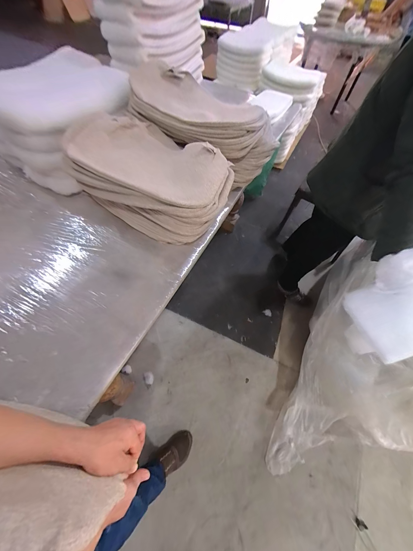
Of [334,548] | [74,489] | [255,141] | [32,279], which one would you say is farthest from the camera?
[334,548]

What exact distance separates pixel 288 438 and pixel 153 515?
67.2 centimetres

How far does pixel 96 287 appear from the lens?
62.7 cm

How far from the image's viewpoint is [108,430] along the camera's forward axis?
1.275ft

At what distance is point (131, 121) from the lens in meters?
0.69

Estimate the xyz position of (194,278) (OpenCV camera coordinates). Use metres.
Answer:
(-0.080, 0.019, 1.400)

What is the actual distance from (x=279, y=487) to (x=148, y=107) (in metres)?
1.57

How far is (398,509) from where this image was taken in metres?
0.90

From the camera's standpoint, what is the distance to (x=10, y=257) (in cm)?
66.3

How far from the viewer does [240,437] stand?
41.12 inches

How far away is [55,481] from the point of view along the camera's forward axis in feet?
1.05

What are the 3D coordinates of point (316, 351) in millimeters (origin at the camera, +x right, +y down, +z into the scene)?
(479, 330, 930)

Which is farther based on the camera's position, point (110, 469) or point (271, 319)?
point (271, 319)

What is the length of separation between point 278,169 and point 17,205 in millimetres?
2146

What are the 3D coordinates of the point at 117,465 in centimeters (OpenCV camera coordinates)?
(-15.4, 32.9, 37.2)

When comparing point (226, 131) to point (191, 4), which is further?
point (191, 4)

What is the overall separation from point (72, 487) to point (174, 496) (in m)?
0.89

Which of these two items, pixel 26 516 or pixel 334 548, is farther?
pixel 334 548

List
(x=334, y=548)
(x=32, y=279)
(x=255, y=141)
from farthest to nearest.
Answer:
(x=334, y=548), (x=255, y=141), (x=32, y=279)

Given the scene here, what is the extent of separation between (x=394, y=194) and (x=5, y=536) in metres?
0.96

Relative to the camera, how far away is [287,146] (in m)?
2.04

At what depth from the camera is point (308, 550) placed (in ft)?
2.80

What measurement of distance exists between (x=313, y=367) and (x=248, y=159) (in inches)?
34.21
